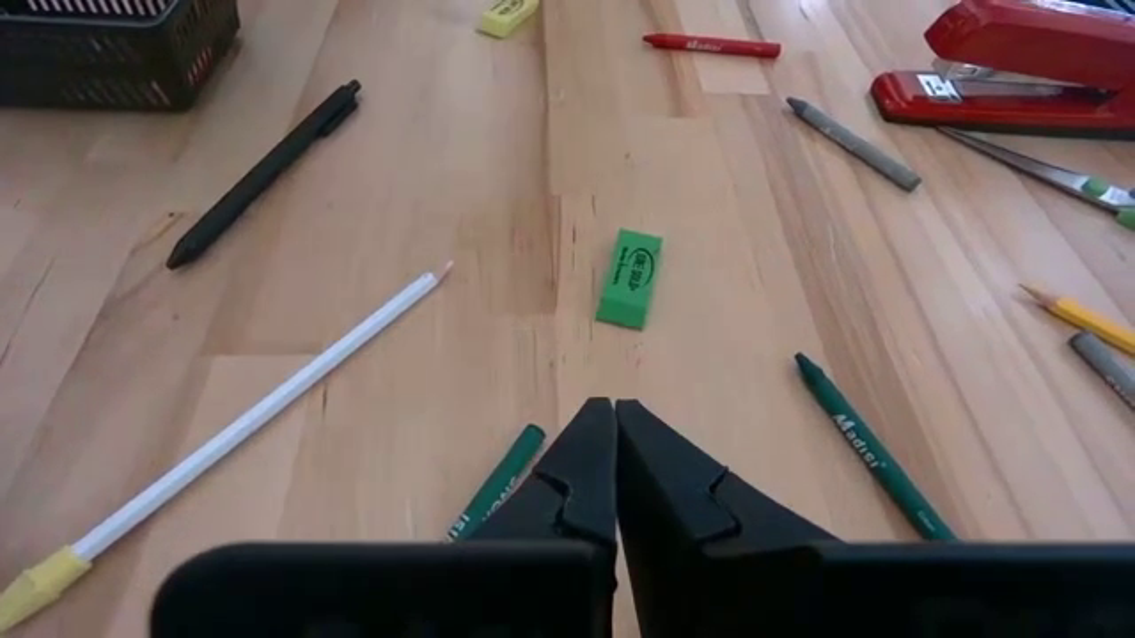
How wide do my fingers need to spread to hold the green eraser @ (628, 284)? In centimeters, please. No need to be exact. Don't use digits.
two centimetres
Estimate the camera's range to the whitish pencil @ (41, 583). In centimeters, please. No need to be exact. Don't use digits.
seventeen centimetres
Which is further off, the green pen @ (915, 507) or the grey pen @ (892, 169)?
the grey pen
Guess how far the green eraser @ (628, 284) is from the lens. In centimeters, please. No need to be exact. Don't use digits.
twenty-four centimetres
